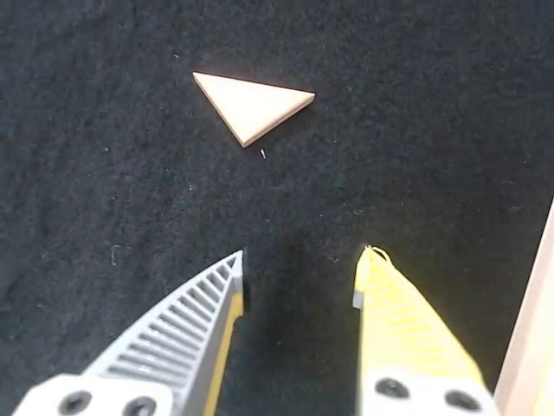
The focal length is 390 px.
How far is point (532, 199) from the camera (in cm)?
16.1
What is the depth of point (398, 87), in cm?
16.7
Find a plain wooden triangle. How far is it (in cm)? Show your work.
Position in the image: (251, 104)
Edge pixels: (243, 147), (254, 82)
Apparent span = √((254 - 243)² + (147 - 82)²) = 66 px
Actual span ≈ 2.6 cm
Depth = focal length × actual span / apparent span = 390 × 2.6 / 66 = 15.4 cm
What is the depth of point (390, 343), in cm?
9.1
